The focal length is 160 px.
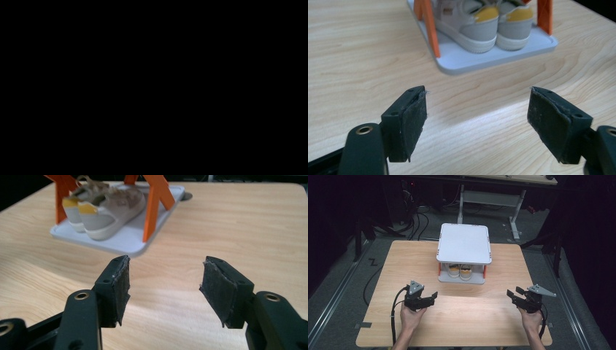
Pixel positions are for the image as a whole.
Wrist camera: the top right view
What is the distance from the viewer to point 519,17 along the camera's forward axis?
0.754ft

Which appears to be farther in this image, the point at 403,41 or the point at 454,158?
the point at 403,41

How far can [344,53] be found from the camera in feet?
0.768

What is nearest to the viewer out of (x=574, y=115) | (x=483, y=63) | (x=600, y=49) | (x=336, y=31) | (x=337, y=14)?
(x=574, y=115)

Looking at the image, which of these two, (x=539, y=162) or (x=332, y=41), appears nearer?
(x=539, y=162)

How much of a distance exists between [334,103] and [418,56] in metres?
0.125

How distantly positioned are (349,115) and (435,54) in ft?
0.428

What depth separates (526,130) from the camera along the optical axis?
190 mm

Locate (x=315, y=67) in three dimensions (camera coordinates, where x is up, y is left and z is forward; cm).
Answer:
(2.7, 19.7, 21.1)

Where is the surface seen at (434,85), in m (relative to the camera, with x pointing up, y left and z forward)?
(0.002, 0.036, 0.217)

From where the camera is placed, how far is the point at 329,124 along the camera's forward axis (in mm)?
167

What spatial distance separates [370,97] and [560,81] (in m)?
0.280

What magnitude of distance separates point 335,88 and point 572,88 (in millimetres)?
336

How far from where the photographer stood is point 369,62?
0.228m

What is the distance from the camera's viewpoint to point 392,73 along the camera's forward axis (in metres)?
0.222

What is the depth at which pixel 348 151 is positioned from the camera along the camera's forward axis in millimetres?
51

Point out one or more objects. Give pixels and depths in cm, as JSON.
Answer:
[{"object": "grey base tray", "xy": [479, 58], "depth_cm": 25.0}]

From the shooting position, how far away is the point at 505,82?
235mm
